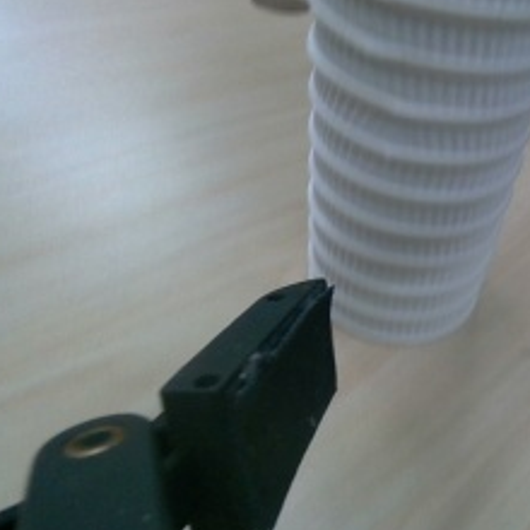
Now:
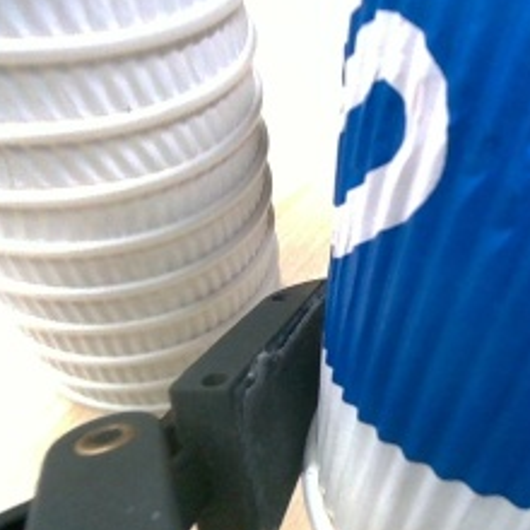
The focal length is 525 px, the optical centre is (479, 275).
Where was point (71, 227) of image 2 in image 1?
[421, 180]
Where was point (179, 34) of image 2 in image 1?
[529, 69]
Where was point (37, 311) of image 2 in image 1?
[362, 240]
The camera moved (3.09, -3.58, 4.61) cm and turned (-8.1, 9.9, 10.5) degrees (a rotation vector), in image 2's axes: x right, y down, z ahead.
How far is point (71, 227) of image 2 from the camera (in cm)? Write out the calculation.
In image 1: (421, 180)
Lens distortion: too large to triangulate
Depth ≈ 10.6 cm
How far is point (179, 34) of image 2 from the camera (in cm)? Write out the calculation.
In image 1: (529, 69)
Lens distortion: small
Without the rotation = (529, 69) rotated by (8.1, -9.9, -10.5) degrees = (390, -21)
Shift in x = 390 - 179 = 211 px
Pixels from centre = 390 - 479 = -89 px
Depth = (focal length × move right - pixels from centre × move ahead) / shift = (525 × 3.09 - (-89) × 4.61) / 211 = (1622.25 - (-410.29)) / 211 = 2032.54 / 211 = 9.6 cm
